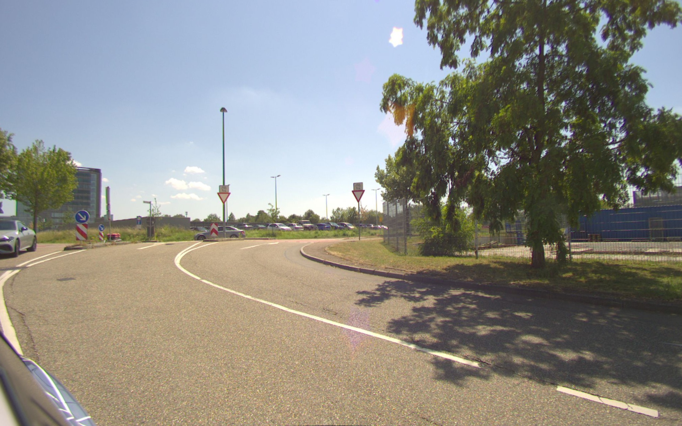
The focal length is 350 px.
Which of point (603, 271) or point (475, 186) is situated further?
point (475, 186)

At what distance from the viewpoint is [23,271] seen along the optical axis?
10.3 m

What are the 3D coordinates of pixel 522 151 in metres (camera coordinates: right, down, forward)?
(4.82, -1.52, 9.16)

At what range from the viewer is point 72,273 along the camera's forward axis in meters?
9.79

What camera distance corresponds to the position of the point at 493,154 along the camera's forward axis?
8252 mm

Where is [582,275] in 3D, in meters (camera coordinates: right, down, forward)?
(5.16, 1.30, 7.42)

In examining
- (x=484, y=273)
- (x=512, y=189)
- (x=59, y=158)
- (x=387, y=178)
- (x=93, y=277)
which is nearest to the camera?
(x=512, y=189)

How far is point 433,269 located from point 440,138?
10.3 feet

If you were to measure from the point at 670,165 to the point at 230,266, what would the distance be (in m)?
10.9

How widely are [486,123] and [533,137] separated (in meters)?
1.64

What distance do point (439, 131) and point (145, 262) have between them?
32.7ft

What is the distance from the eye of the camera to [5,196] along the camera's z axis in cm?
3494

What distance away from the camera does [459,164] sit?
8813mm

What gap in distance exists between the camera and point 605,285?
6.42 meters

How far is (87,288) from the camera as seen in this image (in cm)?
760

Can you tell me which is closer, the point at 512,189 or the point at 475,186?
the point at 512,189

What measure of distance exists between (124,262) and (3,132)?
16.6 m

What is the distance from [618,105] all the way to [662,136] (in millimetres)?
1420

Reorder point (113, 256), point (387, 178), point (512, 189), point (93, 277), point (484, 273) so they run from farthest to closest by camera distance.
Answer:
point (387, 178) > point (113, 256) > point (93, 277) > point (484, 273) > point (512, 189)

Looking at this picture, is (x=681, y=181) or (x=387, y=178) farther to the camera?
(x=387, y=178)

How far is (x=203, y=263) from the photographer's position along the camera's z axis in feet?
36.6

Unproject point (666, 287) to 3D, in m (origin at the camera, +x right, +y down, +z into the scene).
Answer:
(5.68, 1.26, 6.08)

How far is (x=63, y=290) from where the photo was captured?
745cm
